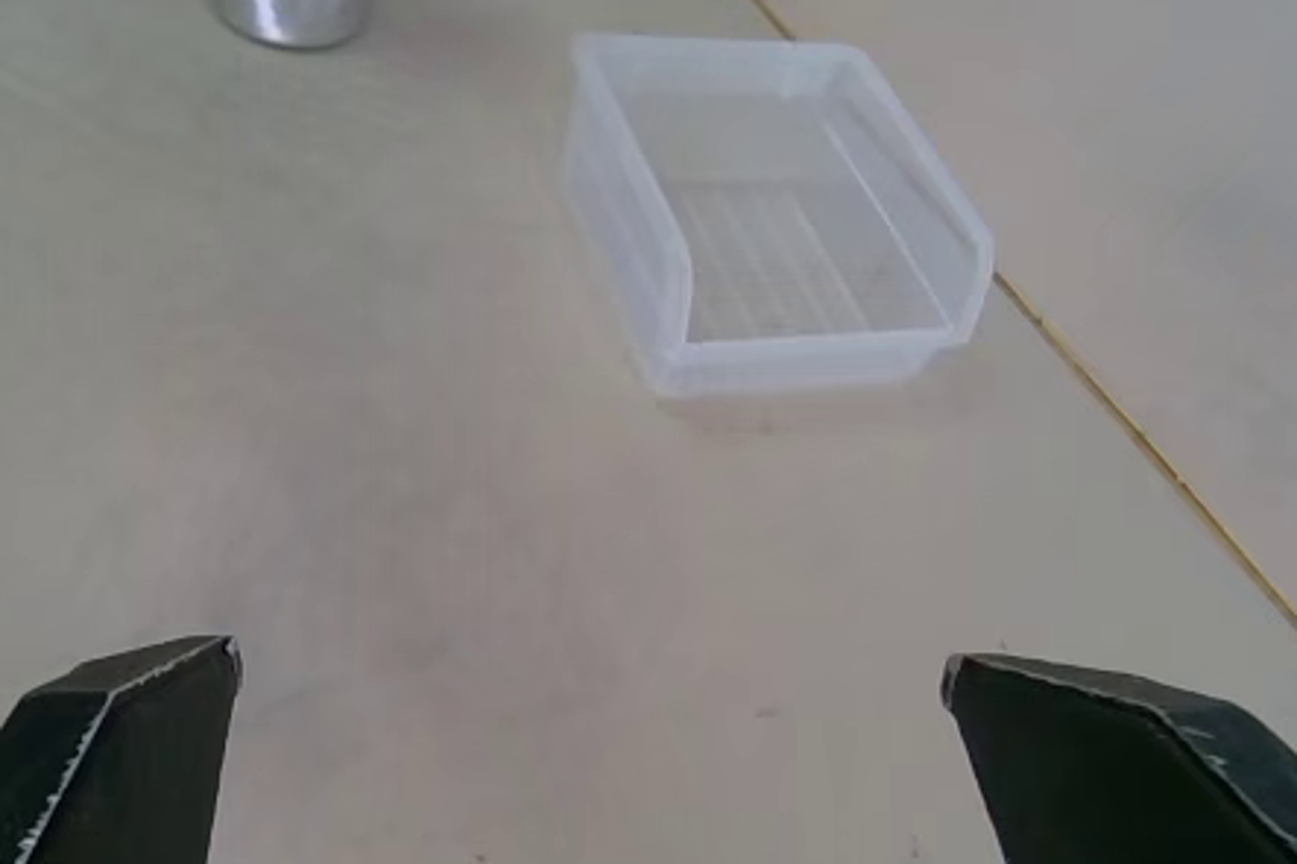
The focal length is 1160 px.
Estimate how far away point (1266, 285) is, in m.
0.409
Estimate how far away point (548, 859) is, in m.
0.230
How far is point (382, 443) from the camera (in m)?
0.282
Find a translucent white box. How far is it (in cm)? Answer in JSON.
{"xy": [786, 232], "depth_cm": 35.8}
